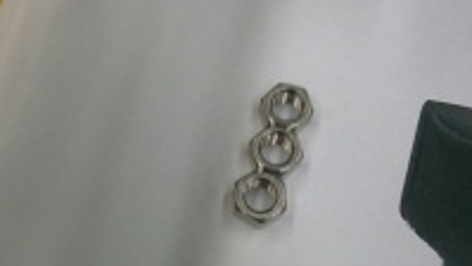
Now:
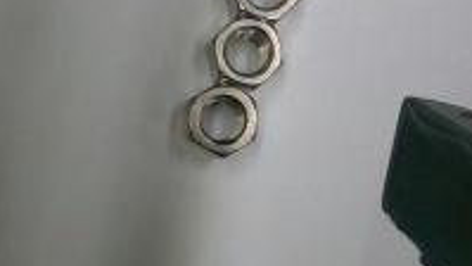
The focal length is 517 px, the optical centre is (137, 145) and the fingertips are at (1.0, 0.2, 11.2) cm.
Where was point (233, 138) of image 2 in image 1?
[269, 208]
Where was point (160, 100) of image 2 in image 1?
[215, 187]
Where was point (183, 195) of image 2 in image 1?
[233, 256]
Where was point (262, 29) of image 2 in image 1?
[284, 133]
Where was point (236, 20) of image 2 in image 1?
[266, 128]
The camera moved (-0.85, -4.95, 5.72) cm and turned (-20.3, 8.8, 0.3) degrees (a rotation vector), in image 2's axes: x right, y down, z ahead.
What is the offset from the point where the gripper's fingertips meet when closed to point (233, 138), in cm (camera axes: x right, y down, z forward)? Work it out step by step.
Same point in image 1: (269, 208)
Lens distortion: small
Without the rotation = (269, 208) rotated by (20.3, -8.8, -0.3) degrees = (188, 22)
Disparity in y = 22 - 138 = -116 px
Pixels from centre = 22 - 145 = -123 px
Depth = (focal length · move down - pixels from centre · move ahead) / disparity = (517 · (-4.95) - (-123) · 5.72) / (-116) = (-2559.15 - (-703.56)) / (-116) = -1855.59 / (-116) = 16.0 cm
Right of the camera = (x - centre x) · depth / focal length = (233 - 137) · 16.0 / 517 = 3.0 cm
Down from the camera = (y - centre y) · depth / focal length = (138 - 145) · 16.0 / 517 = -0.2 cm
Offset = (right, down, depth) - fingertips = (3.0, -0.2, 16.0) - (1.0, 0.2, 11.2) = (2.0, -0.4, 4.8) cm
Between the fingers? no
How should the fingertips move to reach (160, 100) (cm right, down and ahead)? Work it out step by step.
Same point in image 1: (215, 187)
Lens distortion: small
Without the rotation = (215, 187) rotated by (20.3, -8.8, -0.3) degrees = (135, 0)
Disparity in y = 0 - 100 = -100 px
Pixels from centre = 0 - 145 = -145 px
Depth = (focal length · move down - pixels from centre · move ahead) / disparity = (517 · (-4.95) - (-145) · 5.72) / (-100) = (-2559.15 - (-829.4)) / (-100) = -1729.75 / (-100) = 17.3 cm
Right of the camera = (x - centre x) · depth / focal length = (160 - 137) · 17.3 / 517 = 0.8 cm
Down from the camera = (y - centre y) · depth / focal length = (100 - 145) · 17.3 / 517 = -1.5 cm
Offset = (right, down, depth) - fingertips = (0.8, -1.5, 17.3) - (1.0, 0.2, 11.2) = (-0.2, -1.7, 6.1) cm
Between the fingers? no
